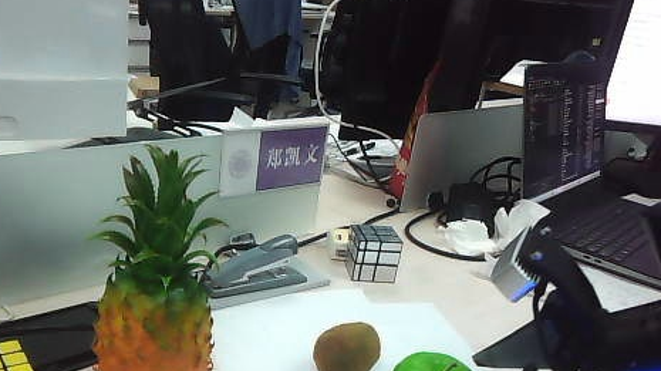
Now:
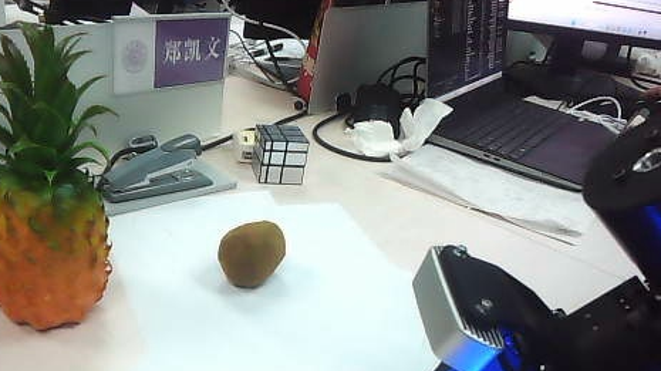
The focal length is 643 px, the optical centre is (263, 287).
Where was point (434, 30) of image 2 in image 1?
[529, 133]
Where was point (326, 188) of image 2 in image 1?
[418, 287]
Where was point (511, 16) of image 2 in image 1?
[608, 117]
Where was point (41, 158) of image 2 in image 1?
[160, 266]
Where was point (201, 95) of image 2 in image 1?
[299, 197]
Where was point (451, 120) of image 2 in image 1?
[548, 221]
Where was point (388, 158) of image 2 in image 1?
[482, 257]
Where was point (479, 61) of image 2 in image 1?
[576, 162]
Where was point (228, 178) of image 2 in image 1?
[321, 275]
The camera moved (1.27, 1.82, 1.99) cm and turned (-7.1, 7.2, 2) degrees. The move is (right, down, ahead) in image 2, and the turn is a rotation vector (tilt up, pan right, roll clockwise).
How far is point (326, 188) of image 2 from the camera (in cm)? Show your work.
In image 1: (418, 287)
Lens distortion: small
With the camera's turn undone = (418, 287) rotated by (7.1, -7.2, -2) degrees = (334, 204)
Disparity in y = 204 - 188 = 16 px
Pixels from centre = 204 - 287 = -83 px
Depth = (focal length × move down - pixels from centre × move ahead) / disparity = (643 × 1.82 - (-83) × 1.99) / 16 = (1170.26 - (-165.17)) / 16 = 1335.43 / 16 = 83.5 cm
